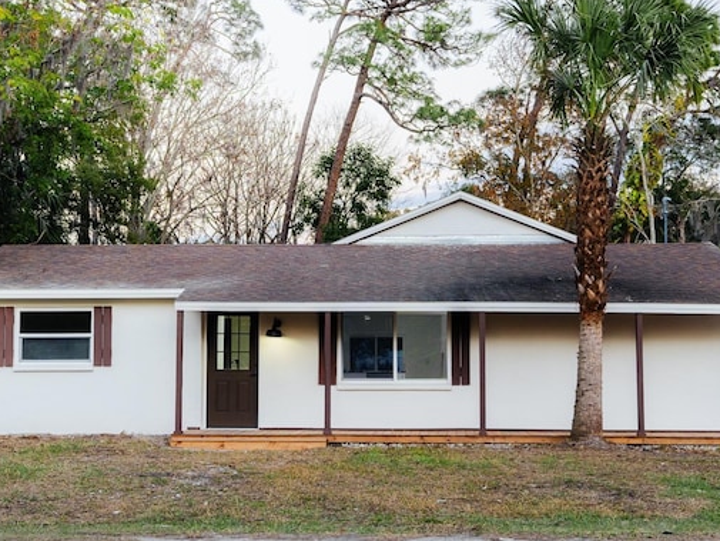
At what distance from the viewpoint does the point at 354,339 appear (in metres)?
16.6

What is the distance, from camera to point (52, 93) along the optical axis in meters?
19.8

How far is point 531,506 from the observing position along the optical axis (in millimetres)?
10743

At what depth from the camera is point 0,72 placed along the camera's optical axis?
60.9 feet

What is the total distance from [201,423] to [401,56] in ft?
49.3

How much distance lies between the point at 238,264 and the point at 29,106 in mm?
5380

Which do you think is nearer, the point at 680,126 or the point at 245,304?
the point at 245,304

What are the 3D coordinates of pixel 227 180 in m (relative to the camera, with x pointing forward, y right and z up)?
(32.27, -4.12, 2.79)

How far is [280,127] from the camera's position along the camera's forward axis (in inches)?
1297

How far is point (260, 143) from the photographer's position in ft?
107

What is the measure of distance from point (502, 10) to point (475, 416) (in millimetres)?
6193

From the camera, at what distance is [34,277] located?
1692 centimetres

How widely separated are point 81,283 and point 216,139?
15497 mm

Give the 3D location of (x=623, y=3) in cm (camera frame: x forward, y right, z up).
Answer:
(1435, 364, 368)

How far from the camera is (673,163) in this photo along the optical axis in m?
35.3

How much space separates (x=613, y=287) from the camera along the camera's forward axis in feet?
53.1

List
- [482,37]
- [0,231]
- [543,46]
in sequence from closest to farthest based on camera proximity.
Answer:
[543,46] → [0,231] → [482,37]

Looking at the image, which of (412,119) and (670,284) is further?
(412,119)

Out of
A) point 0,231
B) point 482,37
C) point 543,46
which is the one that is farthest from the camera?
point 482,37

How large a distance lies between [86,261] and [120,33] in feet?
18.5

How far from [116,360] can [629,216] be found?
65.9ft

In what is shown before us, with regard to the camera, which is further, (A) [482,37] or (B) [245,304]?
(A) [482,37]

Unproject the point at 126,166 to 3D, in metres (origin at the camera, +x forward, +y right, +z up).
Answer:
(25.33, -5.70, 2.54)
